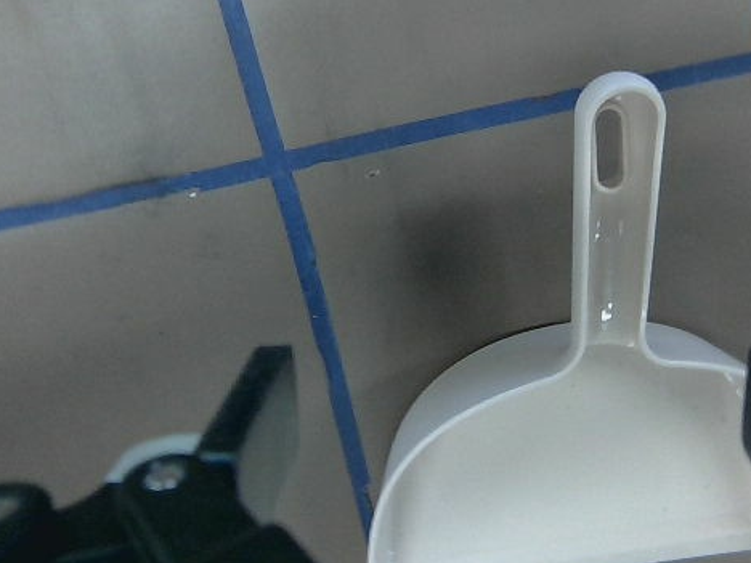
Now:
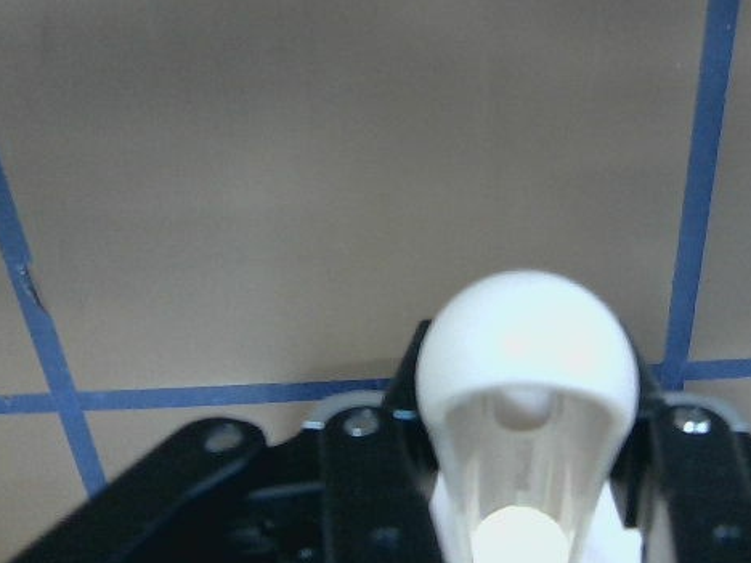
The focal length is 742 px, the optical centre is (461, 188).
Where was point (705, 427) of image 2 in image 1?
on the gripper
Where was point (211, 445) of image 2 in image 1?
on the gripper
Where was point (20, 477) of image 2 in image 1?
out of view
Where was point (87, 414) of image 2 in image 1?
out of view
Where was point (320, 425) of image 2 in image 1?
on the gripper
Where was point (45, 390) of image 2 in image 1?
out of view
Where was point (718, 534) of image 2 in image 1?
on the gripper
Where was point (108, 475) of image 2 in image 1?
out of view
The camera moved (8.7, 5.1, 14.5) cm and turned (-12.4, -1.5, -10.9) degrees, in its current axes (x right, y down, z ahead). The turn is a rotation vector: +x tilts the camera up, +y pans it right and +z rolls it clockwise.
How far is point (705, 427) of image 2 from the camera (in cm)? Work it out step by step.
Same point in image 1: it moves with the camera, so can't triangulate
Depth by eye ≈ 10.2 cm
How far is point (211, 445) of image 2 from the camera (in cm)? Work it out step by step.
Same point in image 1: it moves with the camera, so can't triangulate
Depth by eye ≈ 10.1 cm
